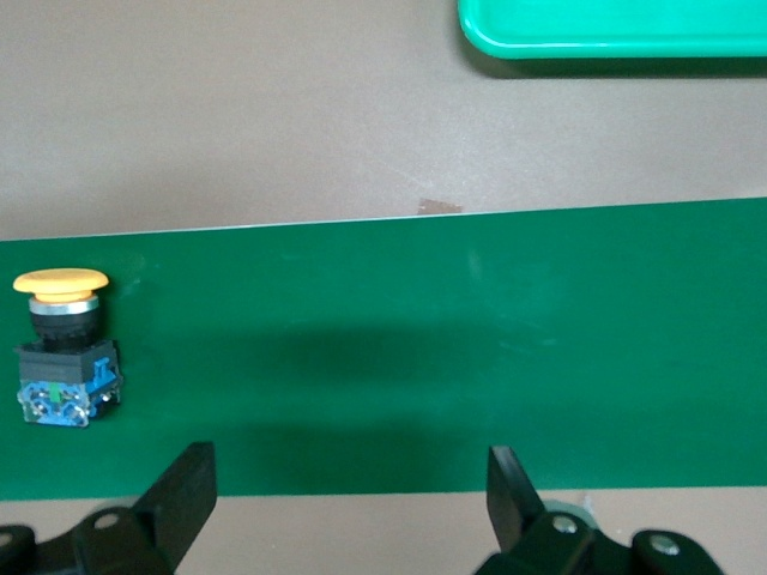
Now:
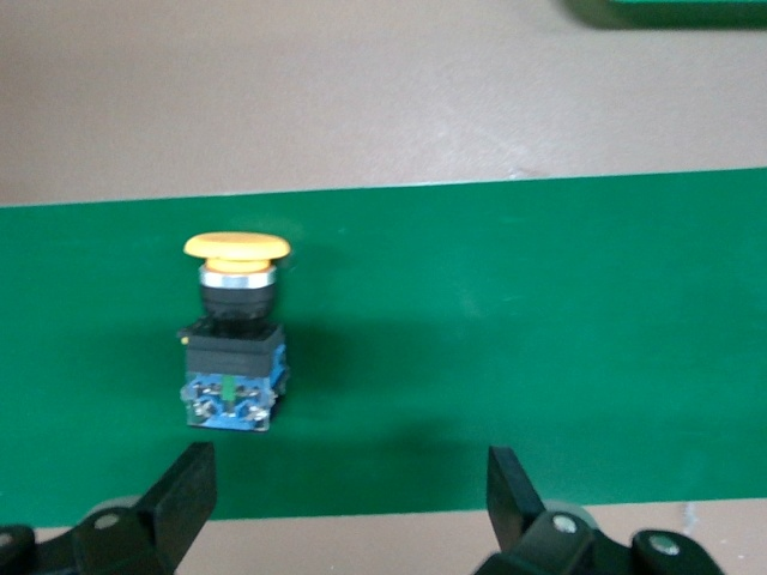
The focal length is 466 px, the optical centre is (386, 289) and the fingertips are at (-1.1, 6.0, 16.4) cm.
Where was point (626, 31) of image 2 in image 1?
[519, 80]
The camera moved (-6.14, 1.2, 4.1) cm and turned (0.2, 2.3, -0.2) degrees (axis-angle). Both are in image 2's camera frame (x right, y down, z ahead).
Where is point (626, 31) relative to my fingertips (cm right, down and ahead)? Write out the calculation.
Match in image 1: (519, 80)
Lens distortion: small
Without the rotation = (519, 80) rotated by (-0.2, -2.3, 0.2) degrees = (500, 85)
Shift in x = 500 - 626 = -126 px
Pixels from centre = 500 - 386 = 114 px
Depth = (focal length · move right - pixels from centre · move ahead) / shift = (466 · (-6.14) - 114 · 4.1) / (-126) = (-2861.24 - 467.4) / (-126) = -3328.64 / (-126) = 26.4 cm
Right of the camera ≈ 13.8 cm
Down from the camera ≈ -14.8 cm
From the fingertips = (right, down, depth) - fingertips = (13.8, -14.8, 26.4) - (-1.1, 6.0, 16.4) = (14.9, -20.8, 10.0) cm
Would the fingertips close on that exact spot? no
